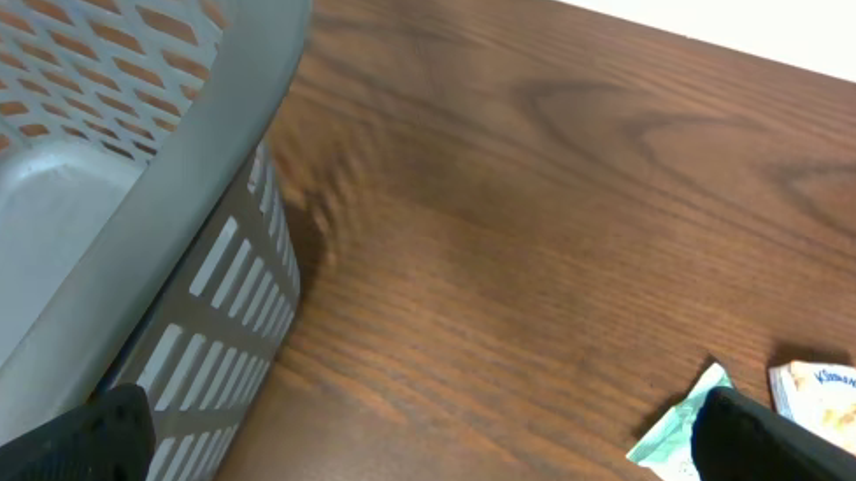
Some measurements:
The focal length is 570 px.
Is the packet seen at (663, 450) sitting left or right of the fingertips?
Relative to the gripper, the packet seen at (663, 450) is on the right.
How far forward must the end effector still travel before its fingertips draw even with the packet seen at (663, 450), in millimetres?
Ignoring sideways offset, the packet seen at (663, 450) is ahead of the fingertips along the gripper's pointing direction by 173 mm.
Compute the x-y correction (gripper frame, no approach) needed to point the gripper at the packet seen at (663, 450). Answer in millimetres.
Aligning the claw with the packet seen at (663, 450) in the end effector's frame takes 147 mm to the right and 203 mm down.
